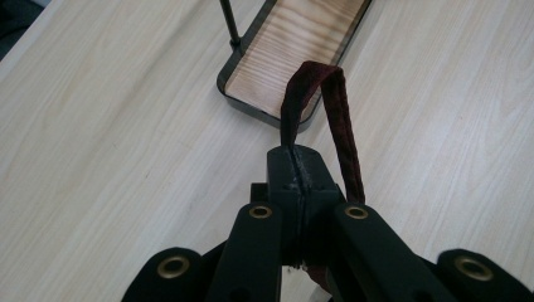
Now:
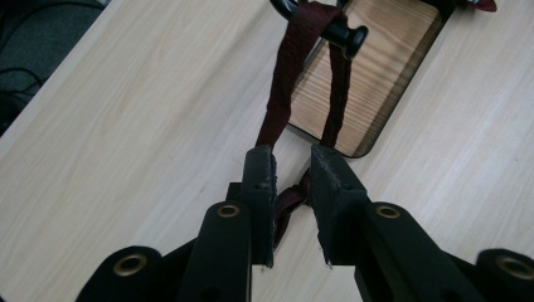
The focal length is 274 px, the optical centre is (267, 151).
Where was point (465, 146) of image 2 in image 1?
[410, 108]
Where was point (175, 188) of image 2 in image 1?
[119, 175]
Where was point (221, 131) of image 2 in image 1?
[165, 114]
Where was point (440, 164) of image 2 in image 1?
[387, 128]
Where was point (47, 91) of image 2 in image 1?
out of view
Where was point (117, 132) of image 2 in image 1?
[59, 124]
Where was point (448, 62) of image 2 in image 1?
[388, 29]
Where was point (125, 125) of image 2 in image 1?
[67, 116]
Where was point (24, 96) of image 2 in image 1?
out of view
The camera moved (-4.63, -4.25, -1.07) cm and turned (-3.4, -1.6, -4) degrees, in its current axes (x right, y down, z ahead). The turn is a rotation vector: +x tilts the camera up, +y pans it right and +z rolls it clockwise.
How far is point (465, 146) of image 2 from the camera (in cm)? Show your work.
Match in image 1: (410, 108)
Lens distortion: small
Without the rotation = (410, 108) rotated by (3.4, 1.6, 4) degrees = (425, 101)
Shift in y = 101 - 146 = -45 px
Pixels from centre = 101 - 151 = -50 px
Depth = (focal length × move down - pixels from centre × move ahead) / shift = (274 × (-4.25) - (-50) × (-1.07)) / (-45) = (-1164.5 - 53.5) / (-45) = -1218 / (-45) = 27.1 cm
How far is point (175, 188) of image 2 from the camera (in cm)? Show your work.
Match in image 1: (119, 175)
Lens distortion: small
Without the rotation = (119, 175) rotated by (3.4, 1.6, 4) degrees = (128, 149)
Shift in x = 128 - 175 = -47 px
Pixels from centre = 128 - 267 = -139 px
Depth = (focal length × move right - pixels from centre × move ahead) / shift = (274 × (-4.63) - (-139) × (-1.07)) / (-47) = (-1268.62 - 148.73) / (-47) = -1417.35 / (-47) = 30.2 cm
